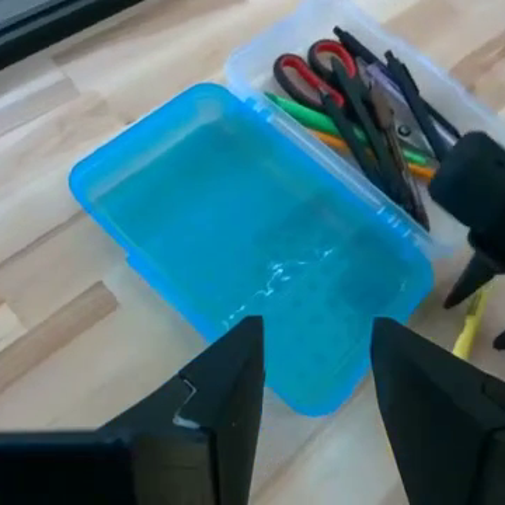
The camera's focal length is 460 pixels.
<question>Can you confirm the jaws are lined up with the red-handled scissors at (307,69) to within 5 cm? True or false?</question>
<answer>false</answer>
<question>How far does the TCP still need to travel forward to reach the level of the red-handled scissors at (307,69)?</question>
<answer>0.328 m</answer>
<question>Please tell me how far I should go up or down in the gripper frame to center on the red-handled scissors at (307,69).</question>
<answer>up: 0.074 m</answer>
